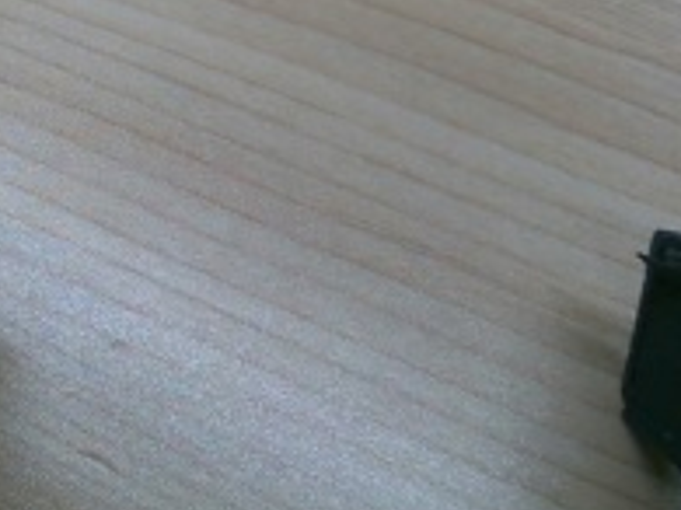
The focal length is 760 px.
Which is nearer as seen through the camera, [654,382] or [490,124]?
[654,382]

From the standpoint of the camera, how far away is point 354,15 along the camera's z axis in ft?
0.428

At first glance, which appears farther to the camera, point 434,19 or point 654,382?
point 434,19

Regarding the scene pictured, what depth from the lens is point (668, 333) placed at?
3.43 inches

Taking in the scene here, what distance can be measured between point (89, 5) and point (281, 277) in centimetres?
5.9

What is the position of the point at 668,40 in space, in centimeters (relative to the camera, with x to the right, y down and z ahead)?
(5.5, -3.7, 13.7)

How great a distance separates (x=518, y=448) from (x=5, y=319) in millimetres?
72

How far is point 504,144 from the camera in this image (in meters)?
0.124

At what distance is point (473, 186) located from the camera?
0.121m

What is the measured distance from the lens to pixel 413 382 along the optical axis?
10.7cm

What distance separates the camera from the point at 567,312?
4.51 inches

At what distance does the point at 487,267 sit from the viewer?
0.116 m

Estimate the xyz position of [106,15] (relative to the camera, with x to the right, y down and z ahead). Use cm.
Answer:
(-4.0, -4.1, 12.4)

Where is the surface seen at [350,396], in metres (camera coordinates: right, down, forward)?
(0.001, 0.019, 0.105)

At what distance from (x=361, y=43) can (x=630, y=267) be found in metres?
0.054

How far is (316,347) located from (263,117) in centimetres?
3.8

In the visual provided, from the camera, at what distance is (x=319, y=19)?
129 millimetres

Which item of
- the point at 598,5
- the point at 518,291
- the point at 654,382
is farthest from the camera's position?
the point at 598,5

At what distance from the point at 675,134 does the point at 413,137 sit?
4.2 centimetres

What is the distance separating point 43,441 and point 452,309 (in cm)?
5.9

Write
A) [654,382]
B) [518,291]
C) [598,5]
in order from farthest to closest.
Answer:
[598,5] > [518,291] > [654,382]

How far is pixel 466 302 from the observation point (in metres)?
0.113
